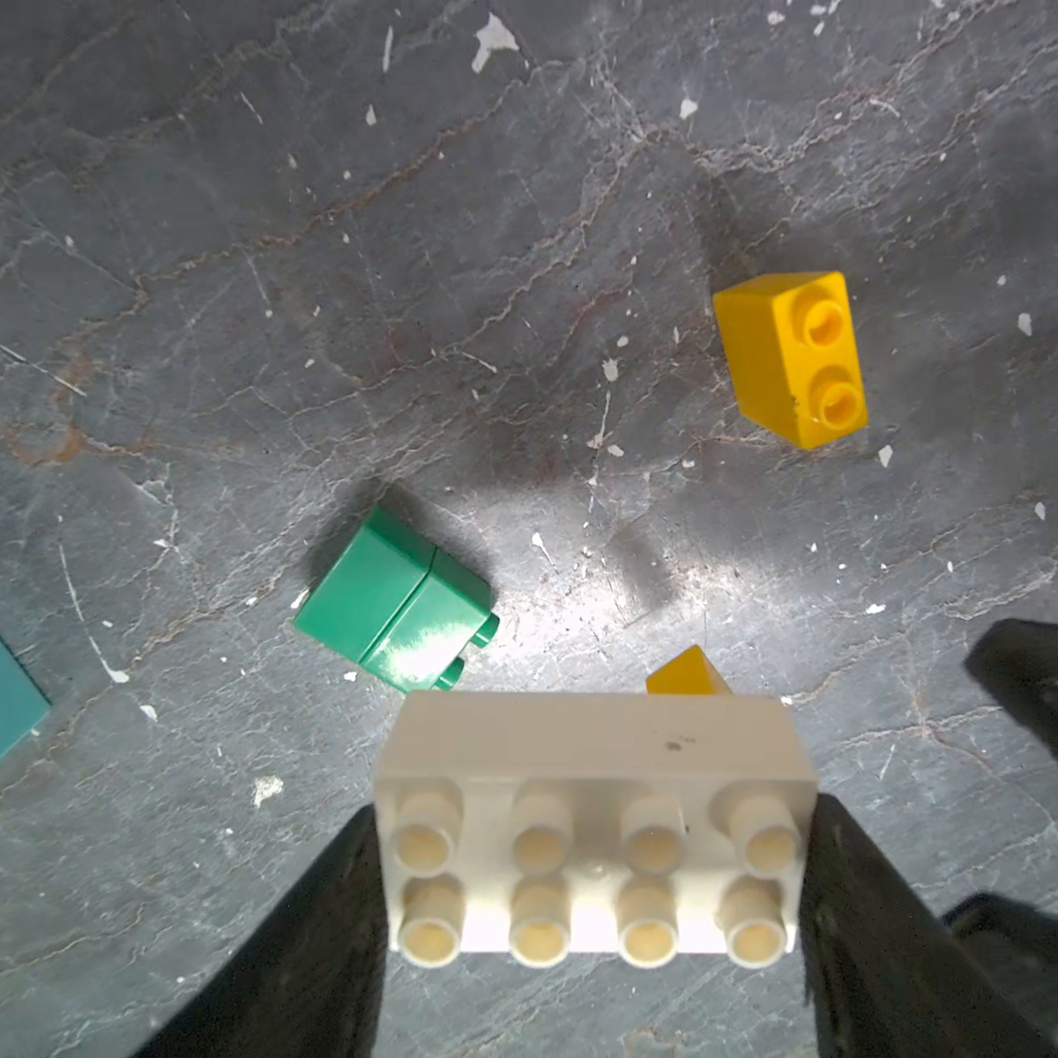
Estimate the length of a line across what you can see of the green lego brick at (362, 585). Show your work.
Physical size ≈ 1.9 cm
Edges: (334, 564), (398, 612)
Apparent size = sqrt((398 - 334)^2 + (612 - 564)^2) = 80 px
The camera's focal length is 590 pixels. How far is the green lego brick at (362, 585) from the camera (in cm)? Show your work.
Depth = focal length * physical size / apparent size = 590 * 1.9 / 80 = 14.0 cm
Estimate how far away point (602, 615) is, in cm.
17.5
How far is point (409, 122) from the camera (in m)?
0.13
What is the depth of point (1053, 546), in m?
0.19
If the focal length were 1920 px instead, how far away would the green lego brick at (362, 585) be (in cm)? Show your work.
Depth = focal length * physical size / apparent size = 1920 * 1.9 / 80 = 45.6 cm
